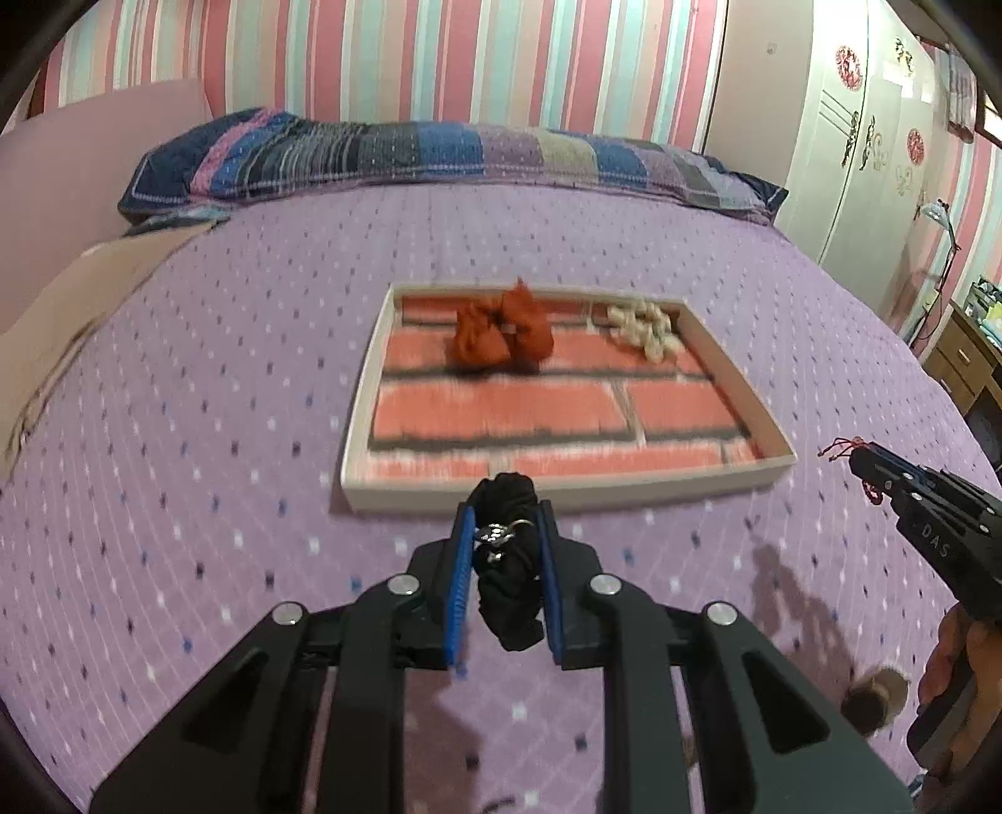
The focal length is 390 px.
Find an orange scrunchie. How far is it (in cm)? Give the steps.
Location: (481, 345)
Endpoints: (452, 353), (544, 314)
Size in pixels = √((544 - 452)² + (353 - 314)²) = 100 px
Actual size ≈ 8.4 cm
Depth = focal length · actual size / size in pixels = 390 · 8.4 / 100 = 32.8 cm
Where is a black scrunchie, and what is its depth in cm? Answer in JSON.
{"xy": [509, 586], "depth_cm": 10.3}
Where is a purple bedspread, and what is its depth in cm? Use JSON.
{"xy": [172, 411], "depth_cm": 25.8}
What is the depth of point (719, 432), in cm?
30.5
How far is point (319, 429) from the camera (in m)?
0.27
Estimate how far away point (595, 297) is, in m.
0.40
